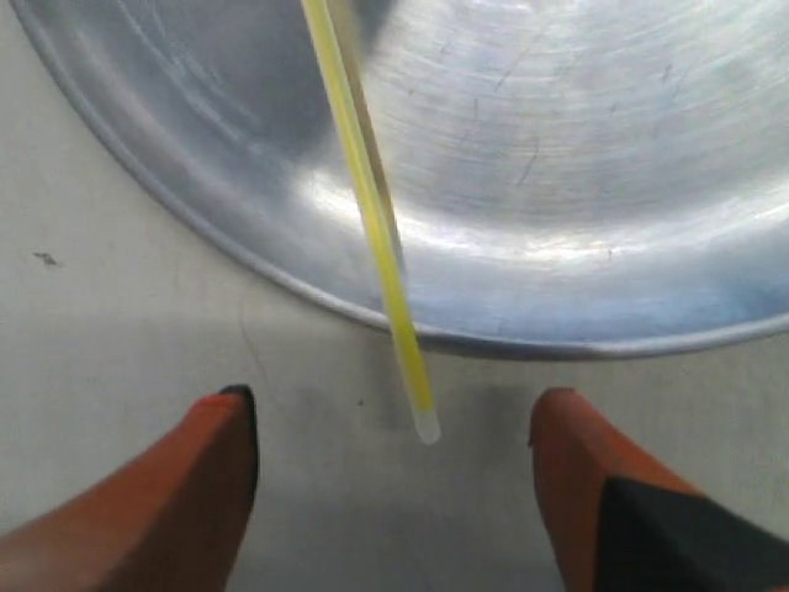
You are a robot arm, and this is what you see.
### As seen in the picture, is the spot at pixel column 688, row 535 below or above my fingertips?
below

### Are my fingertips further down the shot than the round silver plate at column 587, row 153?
yes

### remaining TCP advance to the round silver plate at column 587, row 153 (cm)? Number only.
3.0

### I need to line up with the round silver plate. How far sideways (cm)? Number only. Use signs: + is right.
+4.0

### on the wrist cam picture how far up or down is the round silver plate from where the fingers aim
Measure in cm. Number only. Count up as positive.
+4.9

